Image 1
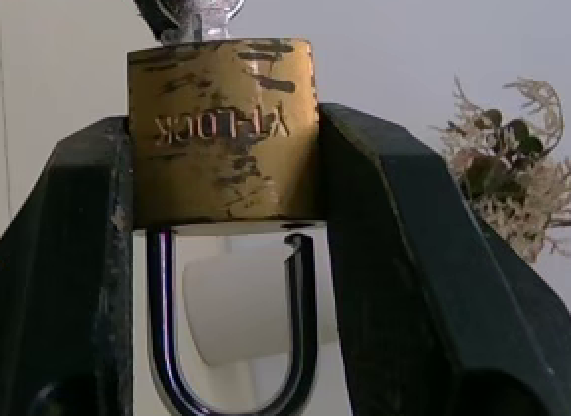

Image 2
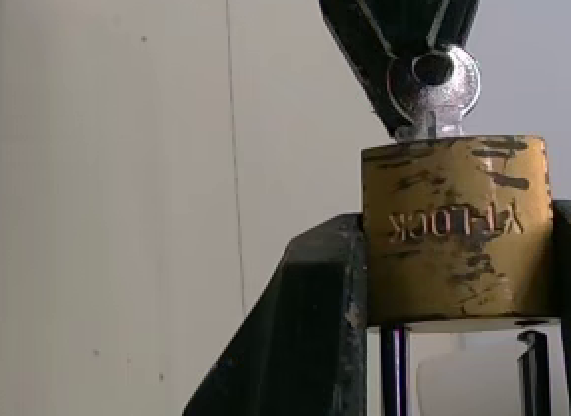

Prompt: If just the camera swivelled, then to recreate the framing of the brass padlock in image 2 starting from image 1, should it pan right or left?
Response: Left

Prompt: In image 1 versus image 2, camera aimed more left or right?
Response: Right

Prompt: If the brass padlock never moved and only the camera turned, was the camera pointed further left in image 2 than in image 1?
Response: Yes

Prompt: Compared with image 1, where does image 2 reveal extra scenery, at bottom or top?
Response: Top

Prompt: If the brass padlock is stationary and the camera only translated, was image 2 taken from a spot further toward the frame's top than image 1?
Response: Yes

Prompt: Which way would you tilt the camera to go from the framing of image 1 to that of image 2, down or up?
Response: Up

